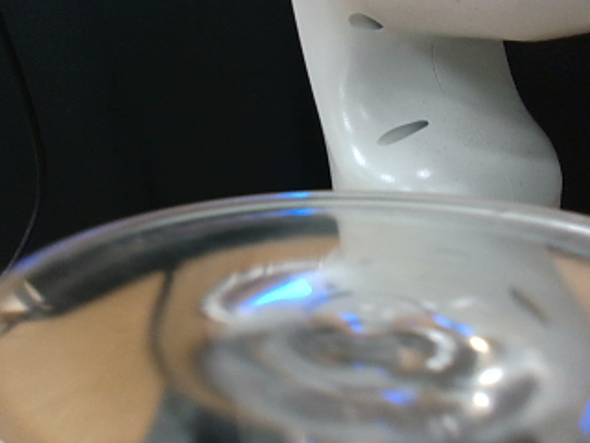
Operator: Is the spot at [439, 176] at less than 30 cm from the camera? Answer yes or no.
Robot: yes
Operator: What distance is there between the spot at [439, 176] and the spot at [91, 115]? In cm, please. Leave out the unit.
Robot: 40.5
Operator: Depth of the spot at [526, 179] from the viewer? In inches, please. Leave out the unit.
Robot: 10.1
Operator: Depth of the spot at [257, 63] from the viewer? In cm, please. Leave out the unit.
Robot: 54.2
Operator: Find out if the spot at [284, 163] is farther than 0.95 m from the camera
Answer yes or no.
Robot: no
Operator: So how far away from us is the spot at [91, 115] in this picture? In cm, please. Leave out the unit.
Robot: 54.9
